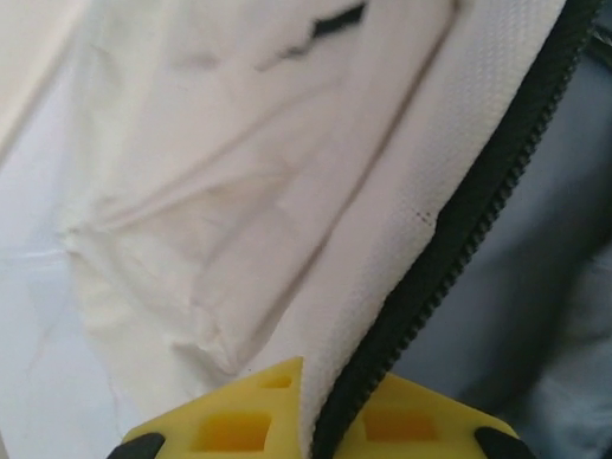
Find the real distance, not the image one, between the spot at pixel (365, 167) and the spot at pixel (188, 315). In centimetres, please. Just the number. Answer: 15.2
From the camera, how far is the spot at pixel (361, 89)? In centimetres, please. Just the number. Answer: 22.3
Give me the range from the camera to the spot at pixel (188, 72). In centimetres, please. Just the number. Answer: 28.0
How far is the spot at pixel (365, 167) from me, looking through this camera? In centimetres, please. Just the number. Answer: 22.6
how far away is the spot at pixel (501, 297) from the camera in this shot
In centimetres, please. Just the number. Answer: 19.2
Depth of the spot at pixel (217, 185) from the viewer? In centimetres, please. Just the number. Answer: 27.4
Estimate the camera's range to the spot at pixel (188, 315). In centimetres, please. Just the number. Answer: 29.9
